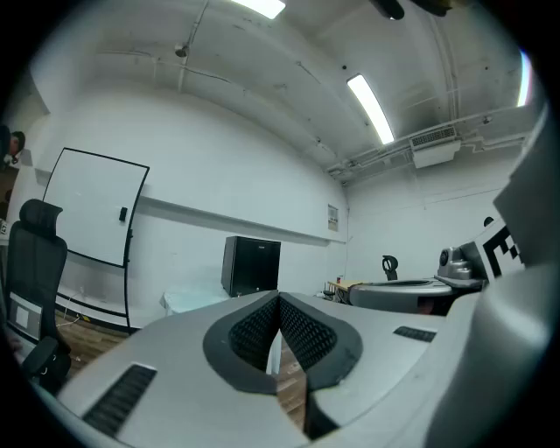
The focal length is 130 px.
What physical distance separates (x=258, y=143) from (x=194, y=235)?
1549 millimetres

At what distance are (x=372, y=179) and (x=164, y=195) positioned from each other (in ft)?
12.603

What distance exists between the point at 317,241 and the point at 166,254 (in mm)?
2327

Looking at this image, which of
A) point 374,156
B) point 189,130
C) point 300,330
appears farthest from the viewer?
point 374,156

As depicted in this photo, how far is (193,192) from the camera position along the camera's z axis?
1.210 meters

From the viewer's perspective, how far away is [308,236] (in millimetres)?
2338

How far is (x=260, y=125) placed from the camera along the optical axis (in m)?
1.839

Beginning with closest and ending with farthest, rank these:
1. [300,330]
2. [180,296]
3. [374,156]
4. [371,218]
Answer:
[300,330], [180,296], [374,156], [371,218]

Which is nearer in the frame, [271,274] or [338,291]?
[271,274]

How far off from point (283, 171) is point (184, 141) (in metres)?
1.428

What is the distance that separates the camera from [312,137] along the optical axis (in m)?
1.870

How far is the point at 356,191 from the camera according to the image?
9.982ft

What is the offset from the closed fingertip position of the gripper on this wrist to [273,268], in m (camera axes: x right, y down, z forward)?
(-0.065, 0.323, 0.985)

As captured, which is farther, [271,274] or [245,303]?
[271,274]

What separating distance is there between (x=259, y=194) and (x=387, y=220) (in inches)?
103.88

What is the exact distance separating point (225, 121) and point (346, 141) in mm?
2119

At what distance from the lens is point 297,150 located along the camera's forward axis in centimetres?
228.5

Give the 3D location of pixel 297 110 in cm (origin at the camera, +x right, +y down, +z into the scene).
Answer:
(28.2, -180.3, 170.9)

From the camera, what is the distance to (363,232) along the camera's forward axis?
8.970ft

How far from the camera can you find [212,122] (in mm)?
1368

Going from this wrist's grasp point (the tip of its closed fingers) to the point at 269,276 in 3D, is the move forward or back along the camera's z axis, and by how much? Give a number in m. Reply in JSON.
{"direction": "forward", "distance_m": 0.956}

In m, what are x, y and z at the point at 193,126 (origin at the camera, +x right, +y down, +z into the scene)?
(-1.052, -1.195, 1.225)

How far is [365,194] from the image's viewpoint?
2839 millimetres

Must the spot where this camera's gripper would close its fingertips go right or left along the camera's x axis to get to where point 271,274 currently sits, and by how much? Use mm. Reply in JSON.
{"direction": "left", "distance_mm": 80}

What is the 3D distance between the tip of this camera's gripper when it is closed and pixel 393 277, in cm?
127.5

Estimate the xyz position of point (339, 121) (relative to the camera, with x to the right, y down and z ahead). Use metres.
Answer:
(0.982, -1.722, 1.771)

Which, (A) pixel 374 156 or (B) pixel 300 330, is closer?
(B) pixel 300 330
